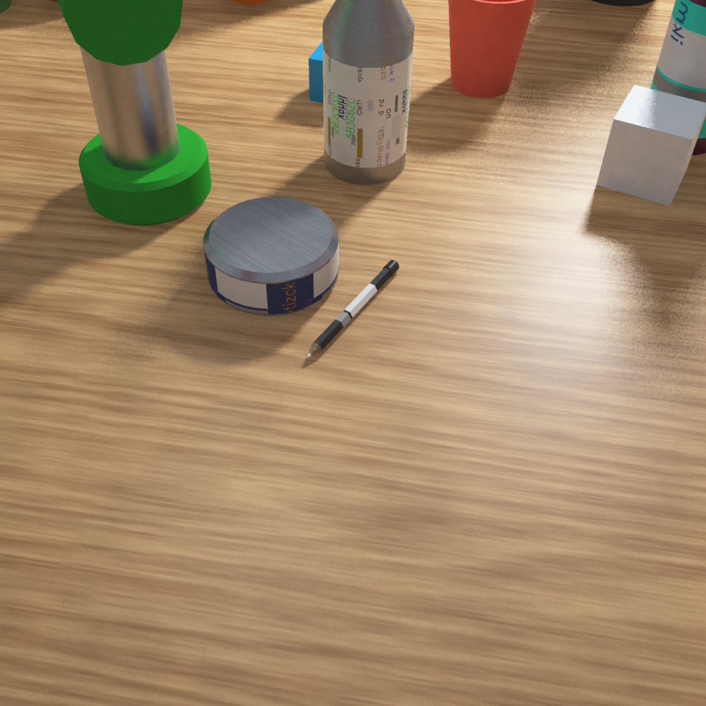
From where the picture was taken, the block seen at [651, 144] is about 59.0 cm away.
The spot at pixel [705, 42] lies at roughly 59.7 cm from the camera.
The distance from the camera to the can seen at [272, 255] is 51.3 cm.
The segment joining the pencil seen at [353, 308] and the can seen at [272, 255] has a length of 5.9 cm.
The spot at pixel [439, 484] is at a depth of 44.0 cm.
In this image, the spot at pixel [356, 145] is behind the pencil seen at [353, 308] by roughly 8.2 cm.
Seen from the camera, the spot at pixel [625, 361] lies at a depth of 50.3 cm.
